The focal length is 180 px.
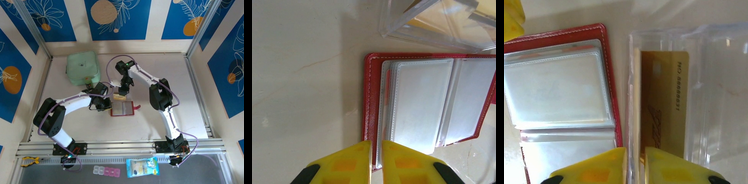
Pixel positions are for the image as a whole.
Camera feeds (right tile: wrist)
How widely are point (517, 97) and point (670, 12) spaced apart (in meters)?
0.142

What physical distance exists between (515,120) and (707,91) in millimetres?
163

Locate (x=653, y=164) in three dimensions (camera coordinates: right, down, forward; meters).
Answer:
(0.011, 0.028, 0.071)

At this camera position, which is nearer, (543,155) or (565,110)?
(565,110)

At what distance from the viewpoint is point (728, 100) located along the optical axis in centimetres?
12.6

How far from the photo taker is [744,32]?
0.115 metres

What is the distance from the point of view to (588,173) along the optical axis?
0.237ft

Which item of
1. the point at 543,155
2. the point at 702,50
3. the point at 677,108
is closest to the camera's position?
the point at 677,108

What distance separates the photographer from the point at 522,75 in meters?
0.153

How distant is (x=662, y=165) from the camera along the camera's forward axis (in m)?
0.070

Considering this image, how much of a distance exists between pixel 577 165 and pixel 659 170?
3.2 cm

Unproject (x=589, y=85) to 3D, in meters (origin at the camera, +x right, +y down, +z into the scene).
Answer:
(-0.027, -0.005, 0.139)

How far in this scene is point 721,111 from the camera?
129mm

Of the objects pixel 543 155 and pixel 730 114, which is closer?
pixel 730 114

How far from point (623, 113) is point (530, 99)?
0.259 feet

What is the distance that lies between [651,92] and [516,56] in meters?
0.121

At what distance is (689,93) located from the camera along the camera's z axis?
13.3 cm

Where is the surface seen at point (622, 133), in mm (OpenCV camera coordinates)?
(-3, 35, 154)

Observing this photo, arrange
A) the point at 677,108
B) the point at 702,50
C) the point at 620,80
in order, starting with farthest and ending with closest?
the point at 620,80
the point at 702,50
the point at 677,108

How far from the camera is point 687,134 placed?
0.459 feet

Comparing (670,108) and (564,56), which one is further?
(564,56)

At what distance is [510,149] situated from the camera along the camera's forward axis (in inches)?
7.58

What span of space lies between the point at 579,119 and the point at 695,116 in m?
0.090
